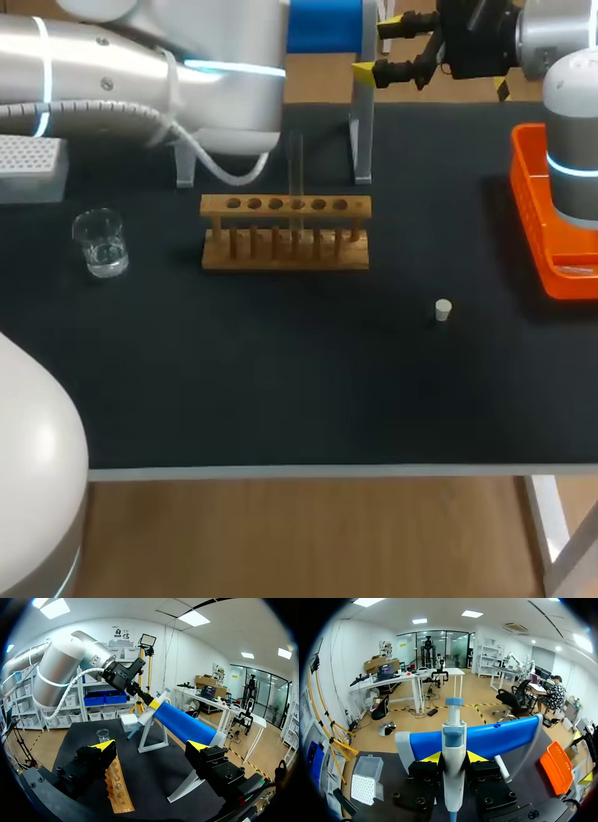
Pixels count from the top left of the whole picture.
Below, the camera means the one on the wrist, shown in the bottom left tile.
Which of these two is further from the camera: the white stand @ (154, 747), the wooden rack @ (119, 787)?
The white stand is the more distant one.
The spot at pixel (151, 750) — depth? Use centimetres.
About 46.8 cm.
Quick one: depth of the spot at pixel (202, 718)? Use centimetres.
It's roughly 218.2 cm from the lens.
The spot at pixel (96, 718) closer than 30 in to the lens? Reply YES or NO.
NO
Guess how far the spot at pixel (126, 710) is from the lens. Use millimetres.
It's roughly 2200 mm from the lens.
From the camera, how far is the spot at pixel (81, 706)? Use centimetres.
The spot at pixel (81, 706) sits about 156.9 cm away.
